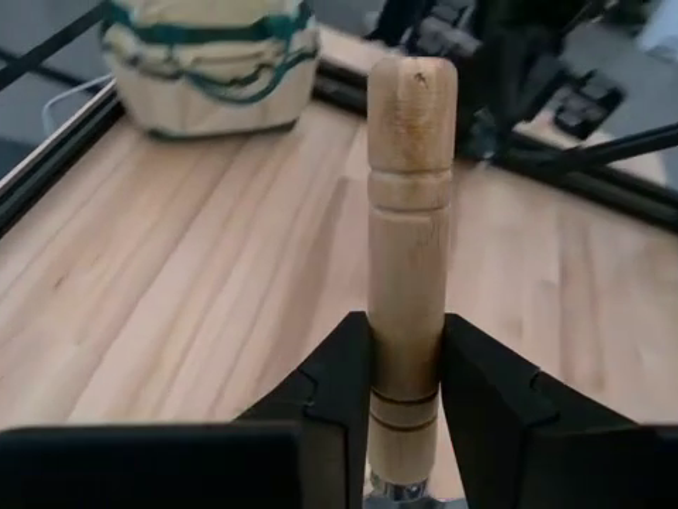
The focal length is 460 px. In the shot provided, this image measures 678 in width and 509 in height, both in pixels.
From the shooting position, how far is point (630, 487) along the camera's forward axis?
0.037 meters

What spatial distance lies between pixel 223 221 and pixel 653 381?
0.471 m

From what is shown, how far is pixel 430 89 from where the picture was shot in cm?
8.1

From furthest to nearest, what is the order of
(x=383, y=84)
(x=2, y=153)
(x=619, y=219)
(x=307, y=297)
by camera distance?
1. (x=2, y=153)
2. (x=619, y=219)
3. (x=307, y=297)
4. (x=383, y=84)

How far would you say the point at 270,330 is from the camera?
404mm

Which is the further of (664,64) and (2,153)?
(664,64)

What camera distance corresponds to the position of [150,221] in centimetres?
44.5

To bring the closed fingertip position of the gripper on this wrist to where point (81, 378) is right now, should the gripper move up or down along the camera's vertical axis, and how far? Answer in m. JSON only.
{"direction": "down", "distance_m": 0.073}

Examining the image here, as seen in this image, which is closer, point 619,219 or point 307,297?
point 307,297

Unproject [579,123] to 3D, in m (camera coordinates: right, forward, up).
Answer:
(0.210, 0.387, 0.114)

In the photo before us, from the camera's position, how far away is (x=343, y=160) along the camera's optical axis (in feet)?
1.809

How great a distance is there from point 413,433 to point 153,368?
0.314m

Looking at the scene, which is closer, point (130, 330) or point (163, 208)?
point (130, 330)

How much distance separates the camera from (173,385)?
361 millimetres

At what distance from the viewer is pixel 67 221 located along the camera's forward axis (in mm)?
427

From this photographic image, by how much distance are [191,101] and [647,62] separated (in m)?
3.600

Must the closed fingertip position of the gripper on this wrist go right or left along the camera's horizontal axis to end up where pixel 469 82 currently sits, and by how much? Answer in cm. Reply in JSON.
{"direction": "right", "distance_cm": 9.3}

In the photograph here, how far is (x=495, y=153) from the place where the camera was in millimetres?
591

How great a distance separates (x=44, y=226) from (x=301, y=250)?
0.230 m

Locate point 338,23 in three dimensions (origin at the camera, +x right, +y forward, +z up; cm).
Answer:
(-0.1, 240.8, 121.6)

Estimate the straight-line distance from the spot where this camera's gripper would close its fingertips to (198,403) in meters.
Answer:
0.292

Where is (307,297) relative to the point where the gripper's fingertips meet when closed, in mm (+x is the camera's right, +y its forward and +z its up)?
(-45, 322, -20)

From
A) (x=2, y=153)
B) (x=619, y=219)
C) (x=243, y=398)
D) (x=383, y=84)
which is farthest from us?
(x=2, y=153)

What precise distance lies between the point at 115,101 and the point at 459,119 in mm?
401

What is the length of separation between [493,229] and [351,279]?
19.8 centimetres

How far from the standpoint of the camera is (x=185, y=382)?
0.364 metres

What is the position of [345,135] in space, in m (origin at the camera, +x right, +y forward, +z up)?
(0.009, 0.581, 0.151)
